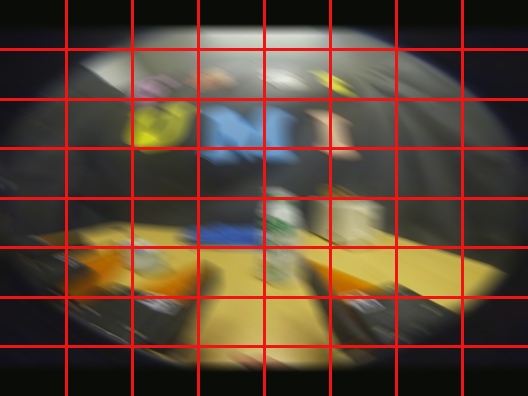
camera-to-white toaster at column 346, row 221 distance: 436 millimeters.
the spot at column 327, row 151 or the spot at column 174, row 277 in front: The spot at column 174, row 277.
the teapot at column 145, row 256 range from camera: 225 millimeters.
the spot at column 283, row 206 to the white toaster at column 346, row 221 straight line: 283 millimeters.
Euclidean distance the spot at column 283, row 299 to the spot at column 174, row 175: 665 millimeters.
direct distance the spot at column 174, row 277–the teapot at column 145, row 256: 200 millimeters.
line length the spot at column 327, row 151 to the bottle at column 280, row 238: 572 millimeters.
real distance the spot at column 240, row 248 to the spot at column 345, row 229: 312 millimeters.
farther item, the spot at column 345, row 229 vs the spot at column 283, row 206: The spot at column 345, row 229.
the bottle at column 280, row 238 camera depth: 250 millimeters.
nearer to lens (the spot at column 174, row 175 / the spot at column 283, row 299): The spot at column 283, row 299.
